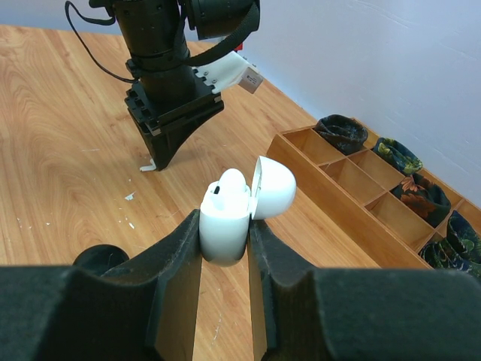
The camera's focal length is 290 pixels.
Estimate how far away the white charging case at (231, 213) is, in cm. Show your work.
True span ≈ 4.9 cm
Edge pixels: (200, 247), (280, 163)
Span in the image = √((280 - 200)² + (247 - 163)²) = 116 px
Depth = focal length · true span / span in the image = 290 · 4.9 / 116 = 12.2 cm
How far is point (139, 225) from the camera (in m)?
0.320
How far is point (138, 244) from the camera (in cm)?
30.3
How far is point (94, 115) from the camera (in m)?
0.433
